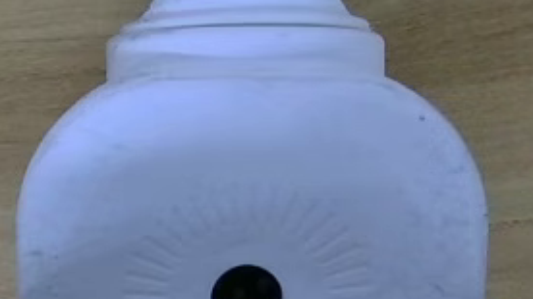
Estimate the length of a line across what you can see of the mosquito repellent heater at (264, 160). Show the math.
True size ≈ 5.0 cm
Endpoints: (33, 160), (472, 160)
Apparent size = 472 − 33 = 439 px
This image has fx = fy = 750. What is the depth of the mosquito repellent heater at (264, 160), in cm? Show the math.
Distance from the camera = focal length × true size ÷ apparent size = 750 × 5.0 ÷ 439 = 8.5 cm
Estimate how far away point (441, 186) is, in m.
0.083
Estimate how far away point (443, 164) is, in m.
0.083
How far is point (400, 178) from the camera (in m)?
0.083
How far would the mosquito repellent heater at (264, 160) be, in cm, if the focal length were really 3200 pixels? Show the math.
Distance from the camera = focal length × true size ÷ apparent size = 3200 × 5.0 ÷ 439 = 36.4 cm
